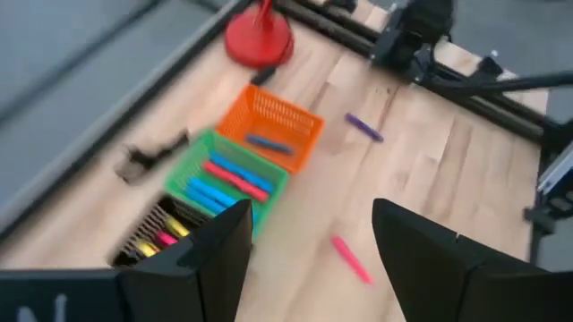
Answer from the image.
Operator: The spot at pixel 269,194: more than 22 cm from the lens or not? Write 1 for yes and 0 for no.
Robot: 1
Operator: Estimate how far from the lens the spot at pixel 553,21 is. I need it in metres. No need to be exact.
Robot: 2.31 m
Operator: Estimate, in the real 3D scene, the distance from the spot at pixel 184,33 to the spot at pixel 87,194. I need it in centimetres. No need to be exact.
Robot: 156 cm
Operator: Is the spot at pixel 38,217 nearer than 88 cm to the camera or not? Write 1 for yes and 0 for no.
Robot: 1
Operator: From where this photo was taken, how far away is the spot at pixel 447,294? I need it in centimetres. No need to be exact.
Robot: 7 cm
